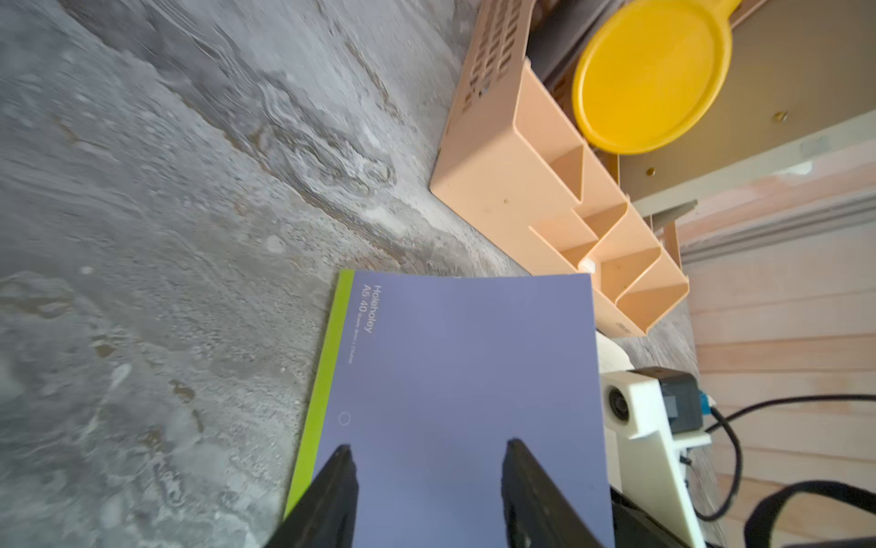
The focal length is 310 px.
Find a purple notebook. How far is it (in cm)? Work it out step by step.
Position in the image: (482, 364)
Edge pixels: (309, 409), (602, 409)
Size in the image = 602 - 309 = 293 px
Actual size ~ 14.9 cm
Distance from the camera = focal length * actual size / size in the image = 310 * 14.9 / 293 = 15.8 cm
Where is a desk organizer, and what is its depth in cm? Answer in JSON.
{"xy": [521, 177], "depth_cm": 21.9}
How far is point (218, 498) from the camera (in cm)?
14.0
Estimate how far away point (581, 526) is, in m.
0.063
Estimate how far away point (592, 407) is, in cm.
14.2
